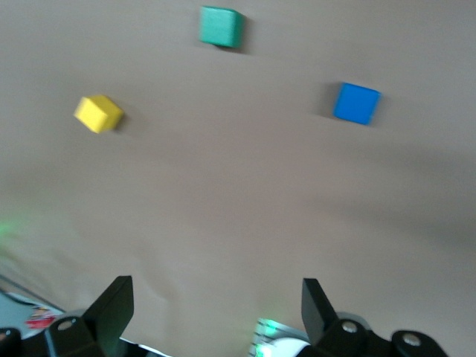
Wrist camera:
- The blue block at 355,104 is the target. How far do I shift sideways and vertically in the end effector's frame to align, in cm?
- Move the gripper 18.2 centimetres right and 13.9 centimetres up.
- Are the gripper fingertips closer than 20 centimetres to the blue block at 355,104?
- Nope.
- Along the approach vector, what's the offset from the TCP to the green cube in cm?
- The green cube is 28.5 centimetres ahead.
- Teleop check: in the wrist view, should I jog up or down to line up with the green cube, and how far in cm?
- I'd say 25.6 centimetres up.
